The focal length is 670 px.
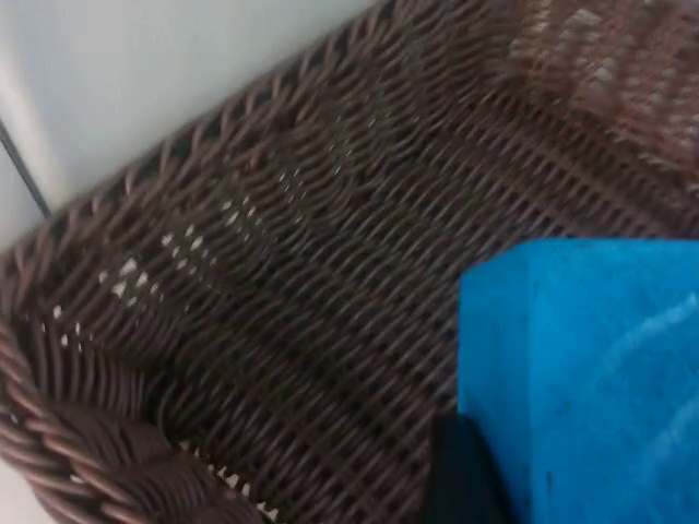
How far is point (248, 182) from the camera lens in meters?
0.23

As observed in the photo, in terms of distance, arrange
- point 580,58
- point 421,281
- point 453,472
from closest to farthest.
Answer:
point 453,472
point 421,281
point 580,58

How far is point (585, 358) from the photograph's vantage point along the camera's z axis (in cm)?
8.9

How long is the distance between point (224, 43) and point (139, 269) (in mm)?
99

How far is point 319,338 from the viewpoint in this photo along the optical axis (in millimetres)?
243

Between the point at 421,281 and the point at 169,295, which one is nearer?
the point at 169,295

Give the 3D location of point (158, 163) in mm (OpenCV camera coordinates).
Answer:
(-59, -33, 203)

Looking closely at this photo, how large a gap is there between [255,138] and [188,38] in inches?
2.14

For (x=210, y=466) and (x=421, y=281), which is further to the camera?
(x=421, y=281)

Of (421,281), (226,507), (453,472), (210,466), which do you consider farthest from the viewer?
(421,281)

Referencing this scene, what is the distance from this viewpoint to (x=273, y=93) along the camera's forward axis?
8.65 inches

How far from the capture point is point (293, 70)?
0.22 m

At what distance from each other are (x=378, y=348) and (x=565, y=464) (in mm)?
157

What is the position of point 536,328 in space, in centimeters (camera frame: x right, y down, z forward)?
(2.4, 0.7, 8.8)

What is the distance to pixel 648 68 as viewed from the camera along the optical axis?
286mm

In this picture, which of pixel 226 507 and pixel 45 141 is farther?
pixel 45 141

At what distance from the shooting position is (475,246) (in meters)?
0.27

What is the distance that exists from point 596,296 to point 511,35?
240 millimetres

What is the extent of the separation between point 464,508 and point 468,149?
23.0 cm

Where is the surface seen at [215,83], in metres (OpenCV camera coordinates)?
(-0.054, -0.075, 0.265)

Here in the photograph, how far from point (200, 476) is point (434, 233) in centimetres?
12.9

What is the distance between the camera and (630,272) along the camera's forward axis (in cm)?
8.9

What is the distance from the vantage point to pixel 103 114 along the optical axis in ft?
0.79
